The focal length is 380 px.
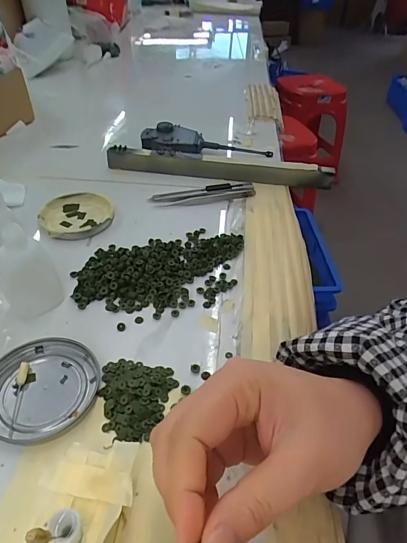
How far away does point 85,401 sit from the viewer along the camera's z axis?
267 mm

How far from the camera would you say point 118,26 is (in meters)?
1.189

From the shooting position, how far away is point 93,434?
251mm

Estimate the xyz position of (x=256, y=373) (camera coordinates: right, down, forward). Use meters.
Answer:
(0.026, 0.049, 0.184)

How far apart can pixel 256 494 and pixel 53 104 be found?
3.084ft

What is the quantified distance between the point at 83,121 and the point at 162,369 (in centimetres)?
84.7

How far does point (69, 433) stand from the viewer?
25.1 centimetres

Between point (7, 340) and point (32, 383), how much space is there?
3.9 cm

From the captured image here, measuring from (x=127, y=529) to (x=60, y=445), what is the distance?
0.068 metres

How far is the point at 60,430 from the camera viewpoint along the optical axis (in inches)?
9.93

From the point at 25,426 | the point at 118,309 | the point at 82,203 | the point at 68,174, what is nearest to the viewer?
the point at 25,426

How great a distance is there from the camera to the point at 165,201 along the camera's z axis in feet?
1.506

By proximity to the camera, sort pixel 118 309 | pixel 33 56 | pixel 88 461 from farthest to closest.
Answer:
pixel 33 56 > pixel 118 309 > pixel 88 461

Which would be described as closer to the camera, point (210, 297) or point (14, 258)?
point (14, 258)

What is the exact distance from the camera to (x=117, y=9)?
1.143m

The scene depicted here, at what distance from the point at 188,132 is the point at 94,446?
44.6 centimetres

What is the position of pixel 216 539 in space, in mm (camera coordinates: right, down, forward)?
(5, 101, 143)

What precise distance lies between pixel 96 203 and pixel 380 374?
355 millimetres

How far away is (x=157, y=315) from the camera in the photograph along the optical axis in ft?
1.071

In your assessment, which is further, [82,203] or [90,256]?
[82,203]

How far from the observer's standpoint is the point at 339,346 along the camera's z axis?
22.0 centimetres

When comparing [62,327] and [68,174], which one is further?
[68,174]

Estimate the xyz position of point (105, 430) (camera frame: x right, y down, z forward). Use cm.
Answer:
(-6.5, 10.6, 25.3)
